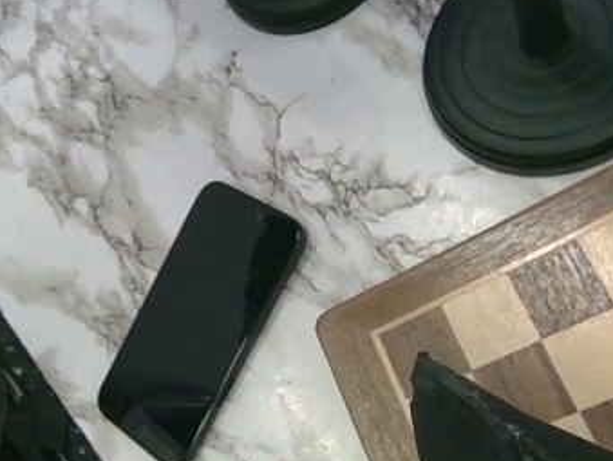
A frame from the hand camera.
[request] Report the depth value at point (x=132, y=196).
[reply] Around 42.3 cm.
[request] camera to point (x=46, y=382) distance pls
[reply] Roughly 41.6 cm from the viewpoint.
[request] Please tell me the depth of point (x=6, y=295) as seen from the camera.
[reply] Around 44.4 cm.
